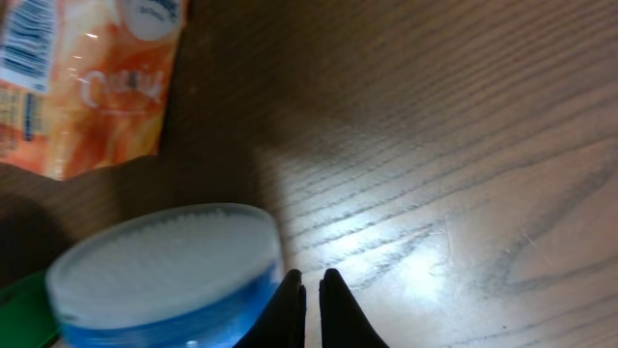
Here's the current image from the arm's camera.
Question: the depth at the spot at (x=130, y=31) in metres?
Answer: Approximately 0.100 meters

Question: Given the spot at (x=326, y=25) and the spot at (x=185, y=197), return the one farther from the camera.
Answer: The spot at (x=185, y=197)

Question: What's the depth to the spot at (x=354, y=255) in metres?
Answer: Approximately 0.159 meters

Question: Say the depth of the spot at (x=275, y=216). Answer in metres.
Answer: Approximately 0.154 meters

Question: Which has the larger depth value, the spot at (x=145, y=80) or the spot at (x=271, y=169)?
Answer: The spot at (x=271, y=169)

